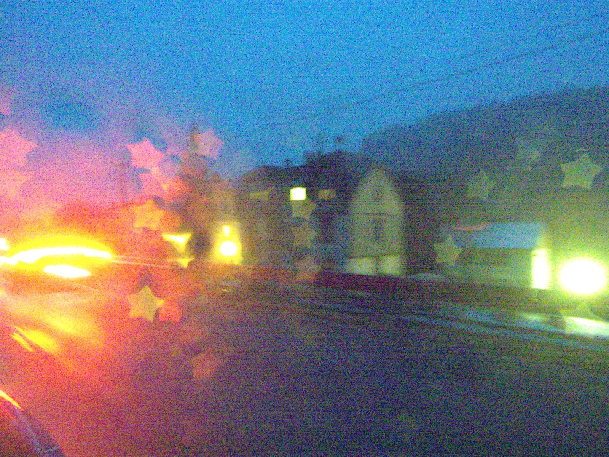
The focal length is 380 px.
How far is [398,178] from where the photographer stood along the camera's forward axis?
34424mm

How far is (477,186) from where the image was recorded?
33473 mm

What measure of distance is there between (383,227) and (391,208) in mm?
2114

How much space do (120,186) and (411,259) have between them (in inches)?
920

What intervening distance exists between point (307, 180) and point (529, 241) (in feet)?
81.3

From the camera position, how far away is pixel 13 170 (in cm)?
373

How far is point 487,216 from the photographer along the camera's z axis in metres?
34.2

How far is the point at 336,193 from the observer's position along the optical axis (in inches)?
1115

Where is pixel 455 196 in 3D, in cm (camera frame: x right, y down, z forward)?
(1362, -282, 3351)

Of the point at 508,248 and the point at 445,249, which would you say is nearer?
the point at 445,249

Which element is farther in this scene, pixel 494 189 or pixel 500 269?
pixel 500 269

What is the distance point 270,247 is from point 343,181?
32.5 feet

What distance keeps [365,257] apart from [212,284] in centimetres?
1226

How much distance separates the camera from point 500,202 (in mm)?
33494

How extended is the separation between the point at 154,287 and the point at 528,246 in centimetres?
3842

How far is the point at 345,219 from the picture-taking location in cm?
2785

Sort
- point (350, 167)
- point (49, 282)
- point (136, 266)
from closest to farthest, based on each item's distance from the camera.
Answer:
1. point (49, 282)
2. point (136, 266)
3. point (350, 167)

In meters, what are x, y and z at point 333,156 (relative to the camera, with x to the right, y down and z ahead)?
(2.26, -5.43, 29.46)

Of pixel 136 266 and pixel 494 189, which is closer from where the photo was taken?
pixel 136 266

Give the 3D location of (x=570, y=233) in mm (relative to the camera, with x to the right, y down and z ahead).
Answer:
(47867, 797, 66068)

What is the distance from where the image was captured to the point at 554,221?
68.4 meters

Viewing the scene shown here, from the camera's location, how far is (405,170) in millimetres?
34311

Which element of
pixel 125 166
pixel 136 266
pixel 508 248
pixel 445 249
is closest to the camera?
pixel 136 266
